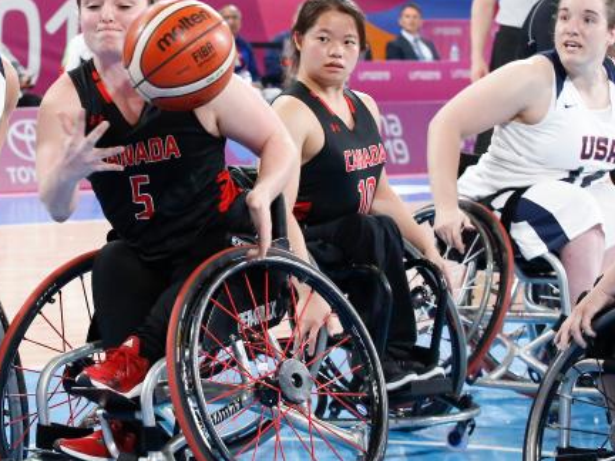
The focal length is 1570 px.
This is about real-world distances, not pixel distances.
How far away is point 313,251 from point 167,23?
1.09m

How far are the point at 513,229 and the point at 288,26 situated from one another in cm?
1013

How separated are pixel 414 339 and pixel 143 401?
121 cm

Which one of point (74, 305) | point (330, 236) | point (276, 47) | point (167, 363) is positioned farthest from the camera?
point (276, 47)

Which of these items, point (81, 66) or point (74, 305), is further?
point (74, 305)

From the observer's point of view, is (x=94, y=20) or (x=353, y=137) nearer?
(x=94, y=20)

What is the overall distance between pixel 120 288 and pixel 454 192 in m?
1.37

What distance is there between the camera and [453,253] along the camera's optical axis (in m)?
5.26

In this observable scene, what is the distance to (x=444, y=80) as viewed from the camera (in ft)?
49.6

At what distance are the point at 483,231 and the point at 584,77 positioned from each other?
0.71 metres

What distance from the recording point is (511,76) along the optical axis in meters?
5.21

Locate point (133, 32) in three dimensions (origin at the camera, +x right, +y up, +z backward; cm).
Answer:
(-41, 47, -370)

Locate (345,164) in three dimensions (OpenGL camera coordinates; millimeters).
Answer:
(114, 200, -4778)

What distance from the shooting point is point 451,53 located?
1609 centimetres

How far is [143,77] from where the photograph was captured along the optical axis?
368 centimetres

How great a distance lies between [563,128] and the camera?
5.28 metres

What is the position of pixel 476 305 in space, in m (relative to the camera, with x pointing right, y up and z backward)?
(0.58, -0.26, -5.50)

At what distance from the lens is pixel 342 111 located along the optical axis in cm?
488

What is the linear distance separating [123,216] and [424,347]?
3.58 feet

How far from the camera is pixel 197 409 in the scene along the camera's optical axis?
11.5ft

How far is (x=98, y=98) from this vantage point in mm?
3971

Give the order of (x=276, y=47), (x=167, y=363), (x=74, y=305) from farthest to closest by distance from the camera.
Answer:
(x=276, y=47), (x=74, y=305), (x=167, y=363)
